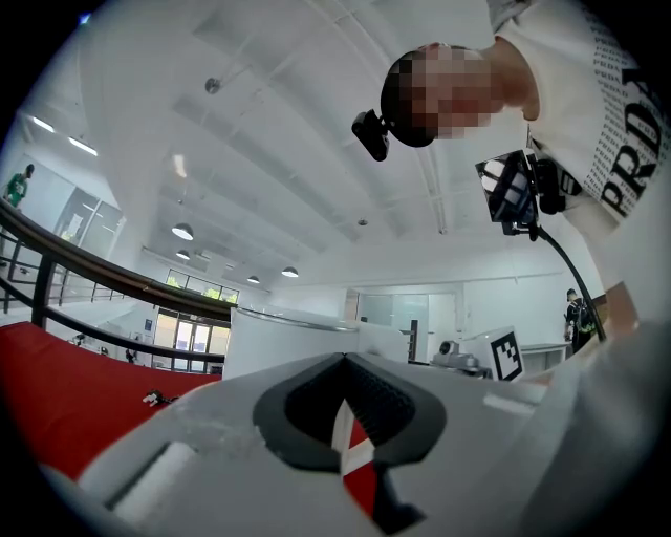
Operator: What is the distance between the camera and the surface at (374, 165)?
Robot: 2.60 m.
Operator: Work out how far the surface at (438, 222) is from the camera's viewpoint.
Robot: 3.36 m.
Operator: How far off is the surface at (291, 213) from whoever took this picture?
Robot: 4.36 m.
